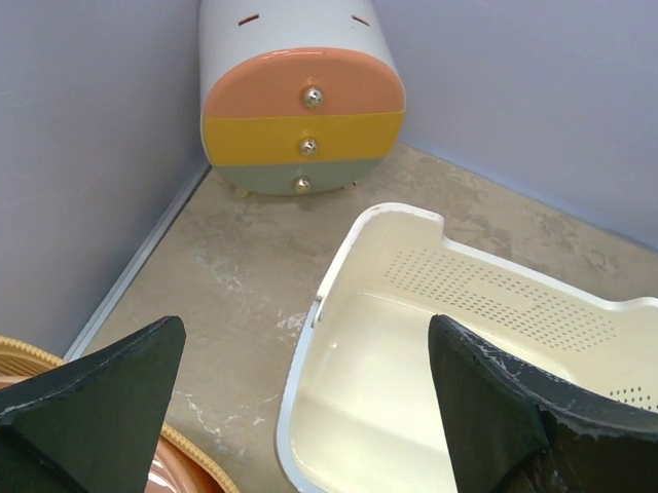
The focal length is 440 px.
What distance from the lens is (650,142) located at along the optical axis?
1.832 feet

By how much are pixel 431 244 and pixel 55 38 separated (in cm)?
37.5

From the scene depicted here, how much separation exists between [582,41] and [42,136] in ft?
1.86

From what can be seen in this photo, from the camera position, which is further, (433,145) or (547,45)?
(433,145)

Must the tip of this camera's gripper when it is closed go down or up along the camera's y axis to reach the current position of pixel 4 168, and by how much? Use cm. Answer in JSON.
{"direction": "up", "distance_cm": 9.0}

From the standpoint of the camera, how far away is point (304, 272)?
0.59m

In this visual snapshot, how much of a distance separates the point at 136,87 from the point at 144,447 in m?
0.46

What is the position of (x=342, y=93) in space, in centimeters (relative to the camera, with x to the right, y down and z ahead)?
(1.4, -15.7, 45.6)

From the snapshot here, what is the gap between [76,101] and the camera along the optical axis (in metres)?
0.41

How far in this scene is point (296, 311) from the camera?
56.2 centimetres

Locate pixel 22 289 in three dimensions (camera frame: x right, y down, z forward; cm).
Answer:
(-30.5, 4.2, 43.6)

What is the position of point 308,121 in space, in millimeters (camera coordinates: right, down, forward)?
(-22, -135, 480)

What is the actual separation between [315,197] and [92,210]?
11.35 inches

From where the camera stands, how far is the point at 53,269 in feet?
1.54

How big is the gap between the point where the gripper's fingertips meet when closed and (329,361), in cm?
40.7

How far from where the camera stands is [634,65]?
0.50m

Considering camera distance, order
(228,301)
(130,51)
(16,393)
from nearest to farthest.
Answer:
(16,393) → (130,51) → (228,301)

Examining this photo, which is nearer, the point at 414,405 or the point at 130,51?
the point at 130,51

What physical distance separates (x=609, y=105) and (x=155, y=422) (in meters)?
0.62

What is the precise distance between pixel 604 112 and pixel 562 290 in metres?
0.28

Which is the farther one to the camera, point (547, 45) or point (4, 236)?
point (547, 45)

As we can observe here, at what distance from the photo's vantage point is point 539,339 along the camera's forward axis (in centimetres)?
50.4

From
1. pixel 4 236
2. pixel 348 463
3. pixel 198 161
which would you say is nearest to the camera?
pixel 4 236

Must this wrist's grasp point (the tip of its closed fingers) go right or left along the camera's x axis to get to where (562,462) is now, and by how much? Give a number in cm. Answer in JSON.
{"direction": "right", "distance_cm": 4.2}

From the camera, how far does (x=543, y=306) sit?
449 mm

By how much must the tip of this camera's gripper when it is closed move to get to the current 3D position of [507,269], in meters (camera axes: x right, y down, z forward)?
(0.181, -0.003, 0.281)

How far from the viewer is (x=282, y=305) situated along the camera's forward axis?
0.56m
